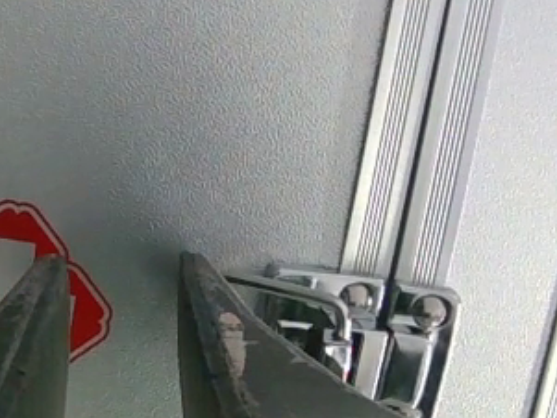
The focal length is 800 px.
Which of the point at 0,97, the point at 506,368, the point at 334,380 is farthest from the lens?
the point at 506,368

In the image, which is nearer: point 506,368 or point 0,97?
point 0,97

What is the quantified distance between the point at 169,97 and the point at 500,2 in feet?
0.190

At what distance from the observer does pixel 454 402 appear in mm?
161

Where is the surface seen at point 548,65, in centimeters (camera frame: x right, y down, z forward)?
(4.5, -2.5, 14.6)

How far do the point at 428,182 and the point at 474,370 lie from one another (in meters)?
0.038

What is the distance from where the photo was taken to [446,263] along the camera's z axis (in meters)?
0.153

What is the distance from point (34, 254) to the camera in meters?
0.141

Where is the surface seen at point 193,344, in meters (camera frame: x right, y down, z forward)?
(-0.012, 0.018, 0.108)

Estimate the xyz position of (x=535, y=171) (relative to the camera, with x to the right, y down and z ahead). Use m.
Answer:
(0.044, -0.007, 0.151)

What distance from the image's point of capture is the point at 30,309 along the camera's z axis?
0.350ft

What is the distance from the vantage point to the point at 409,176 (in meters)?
0.148

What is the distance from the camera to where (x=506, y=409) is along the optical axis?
16.3cm

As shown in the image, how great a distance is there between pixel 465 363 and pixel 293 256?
0.128 ft

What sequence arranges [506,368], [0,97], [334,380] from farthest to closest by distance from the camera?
[506,368] > [0,97] > [334,380]

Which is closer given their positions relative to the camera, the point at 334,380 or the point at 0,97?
the point at 334,380

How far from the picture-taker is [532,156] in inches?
5.90

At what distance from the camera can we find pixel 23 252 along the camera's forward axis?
141mm

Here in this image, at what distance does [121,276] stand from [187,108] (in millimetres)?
33

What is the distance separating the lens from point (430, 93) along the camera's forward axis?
14.4 centimetres

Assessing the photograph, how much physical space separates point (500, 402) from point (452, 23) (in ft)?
0.237

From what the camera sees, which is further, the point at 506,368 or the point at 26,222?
the point at 506,368

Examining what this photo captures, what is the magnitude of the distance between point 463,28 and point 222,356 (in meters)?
0.077
